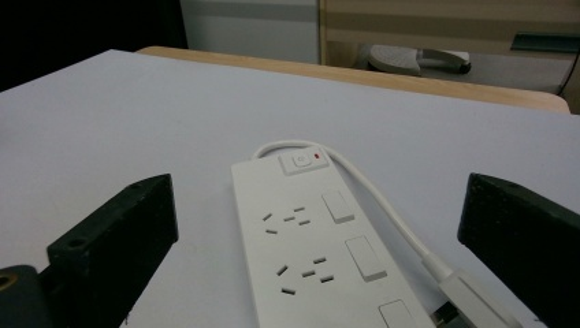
real distance pixel [89, 159] to the power strip at [308, 246]	27.5 centimeters
farther from viewpoint the power strip at [308, 246] vs pixel [302, 28]	pixel [302, 28]
lens-to-pixel [263, 45] distance	155.2 centimeters
pixel [397, 14] z distance from camera	124.6 centimeters
